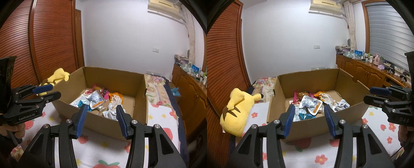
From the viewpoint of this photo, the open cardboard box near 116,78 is 35.8 centimetres away.
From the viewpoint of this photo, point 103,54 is 202.5 centimetres away.
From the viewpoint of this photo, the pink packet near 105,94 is 38.9 centimetres away.
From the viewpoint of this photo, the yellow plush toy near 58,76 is 67.0 centimetres away.
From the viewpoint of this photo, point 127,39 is 158.4 centimetres away.
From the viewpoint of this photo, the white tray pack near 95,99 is 33.1 centimetres away.
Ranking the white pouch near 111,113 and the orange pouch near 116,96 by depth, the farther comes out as the orange pouch.
